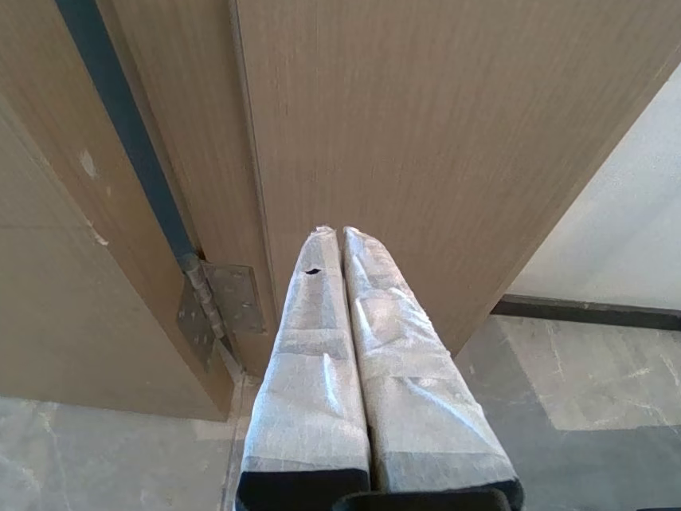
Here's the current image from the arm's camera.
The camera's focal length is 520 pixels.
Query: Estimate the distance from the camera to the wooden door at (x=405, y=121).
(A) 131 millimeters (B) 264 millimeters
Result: (B) 264 millimeters
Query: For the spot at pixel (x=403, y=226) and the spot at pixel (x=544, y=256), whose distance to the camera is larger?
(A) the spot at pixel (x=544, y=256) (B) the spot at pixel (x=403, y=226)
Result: (A) the spot at pixel (x=544, y=256)
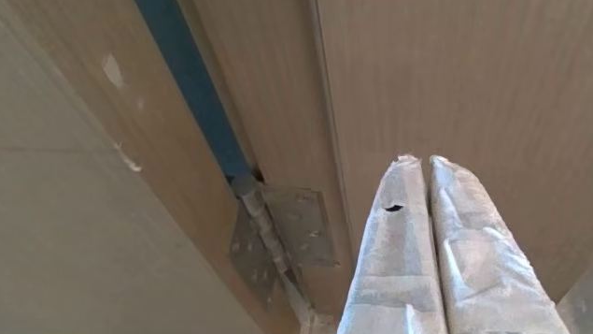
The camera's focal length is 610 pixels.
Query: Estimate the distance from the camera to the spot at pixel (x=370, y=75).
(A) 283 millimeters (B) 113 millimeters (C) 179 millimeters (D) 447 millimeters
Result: (A) 283 millimeters
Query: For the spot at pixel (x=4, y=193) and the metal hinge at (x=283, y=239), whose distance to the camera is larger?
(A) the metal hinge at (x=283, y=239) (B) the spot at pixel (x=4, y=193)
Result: (A) the metal hinge at (x=283, y=239)
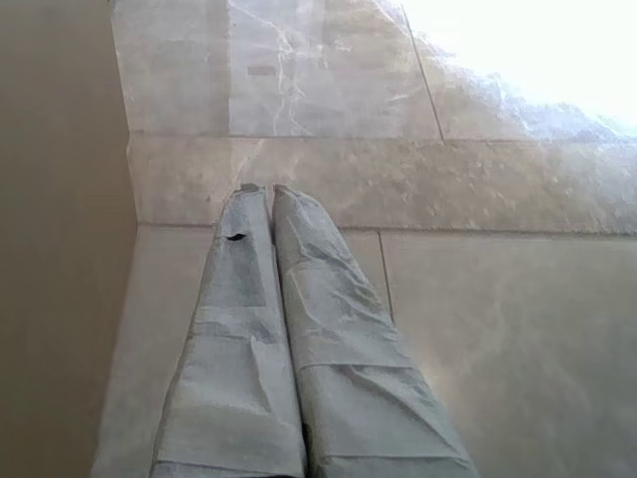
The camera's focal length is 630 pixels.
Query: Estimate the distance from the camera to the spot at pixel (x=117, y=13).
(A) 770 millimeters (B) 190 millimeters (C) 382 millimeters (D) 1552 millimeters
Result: (D) 1552 millimeters
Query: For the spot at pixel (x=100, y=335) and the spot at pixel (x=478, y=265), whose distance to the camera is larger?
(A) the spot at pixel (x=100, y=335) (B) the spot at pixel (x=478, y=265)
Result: (B) the spot at pixel (x=478, y=265)
